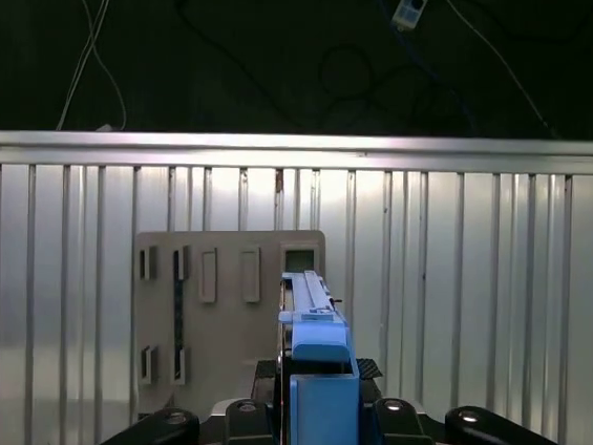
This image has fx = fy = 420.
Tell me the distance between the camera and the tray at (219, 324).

17.9 in

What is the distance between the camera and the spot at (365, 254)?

18.3 in

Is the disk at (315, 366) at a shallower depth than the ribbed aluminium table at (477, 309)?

yes

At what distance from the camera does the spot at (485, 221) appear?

18.2 in

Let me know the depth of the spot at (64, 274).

18.3 in

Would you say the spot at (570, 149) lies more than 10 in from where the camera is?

yes

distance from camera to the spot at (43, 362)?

18.2 in

